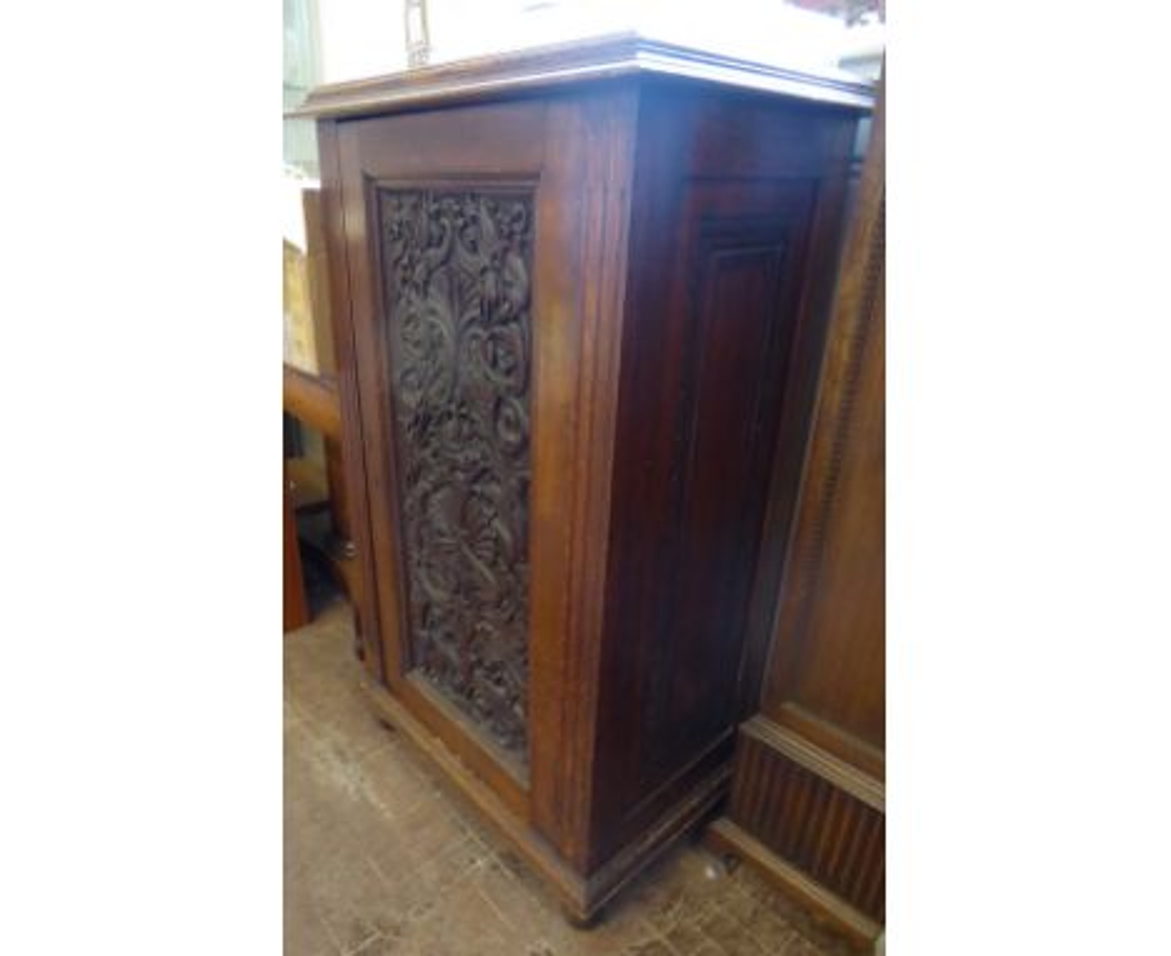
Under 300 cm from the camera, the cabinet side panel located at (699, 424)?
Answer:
yes
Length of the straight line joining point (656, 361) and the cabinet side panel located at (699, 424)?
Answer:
Approximately 148 mm.
